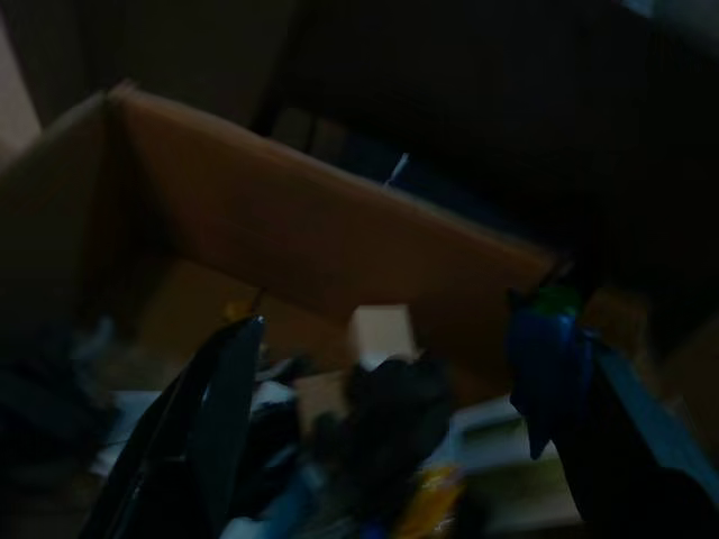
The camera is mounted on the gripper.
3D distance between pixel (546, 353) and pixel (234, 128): 32.5 centimeters.
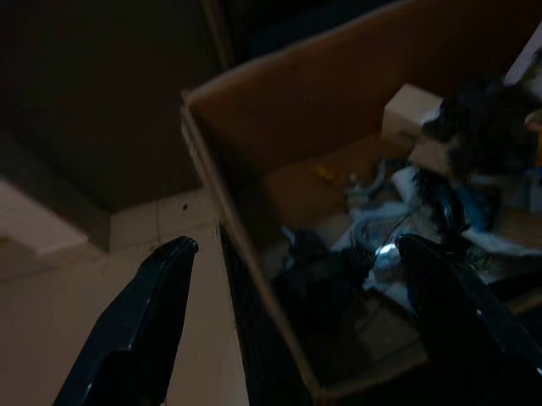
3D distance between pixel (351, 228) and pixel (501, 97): 21.8 centimeters.
